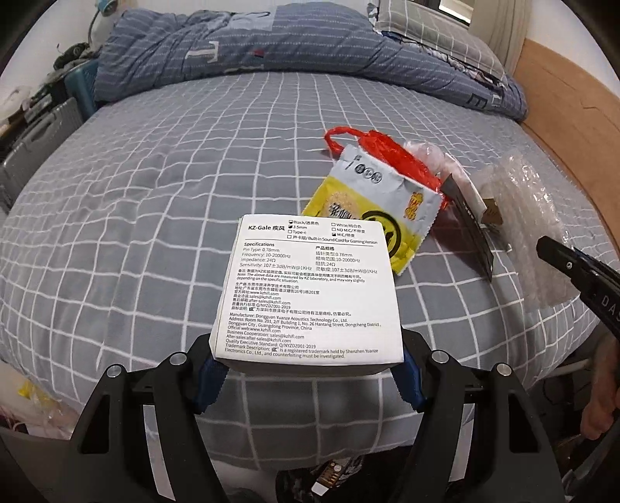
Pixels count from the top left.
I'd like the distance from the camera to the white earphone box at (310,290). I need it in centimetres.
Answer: 9.0 cm
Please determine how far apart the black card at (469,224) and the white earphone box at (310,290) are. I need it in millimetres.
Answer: 205 mm
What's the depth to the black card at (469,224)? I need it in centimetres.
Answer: 20.4 cm
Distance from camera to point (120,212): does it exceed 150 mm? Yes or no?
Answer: yes
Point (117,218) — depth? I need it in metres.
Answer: 0.214 m
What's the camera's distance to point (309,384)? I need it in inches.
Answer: 5.7 in
